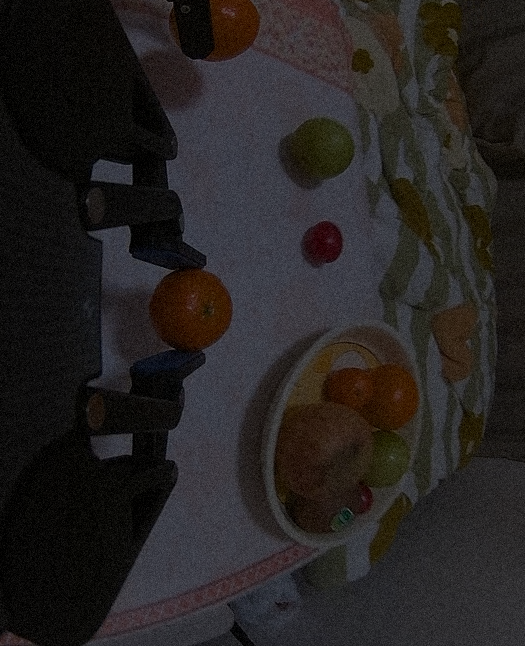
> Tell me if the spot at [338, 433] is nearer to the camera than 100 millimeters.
Nope.
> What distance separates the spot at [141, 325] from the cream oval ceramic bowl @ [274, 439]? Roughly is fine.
Approx. 110 millimeters.
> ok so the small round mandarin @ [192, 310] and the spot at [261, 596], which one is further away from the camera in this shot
The spot at [261, 596].
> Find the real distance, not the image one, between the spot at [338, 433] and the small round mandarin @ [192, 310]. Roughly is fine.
Approx. 136 millimeters.
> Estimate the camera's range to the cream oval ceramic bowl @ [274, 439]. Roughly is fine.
Approx. 220 millimeters.
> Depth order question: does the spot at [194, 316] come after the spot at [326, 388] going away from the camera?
Nope.
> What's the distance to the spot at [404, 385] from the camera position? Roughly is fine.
Approx. 286 millimeters.
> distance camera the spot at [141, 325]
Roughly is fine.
Approx. 206 millimeters.
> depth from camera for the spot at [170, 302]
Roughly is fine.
Approx. 128 millimeters.
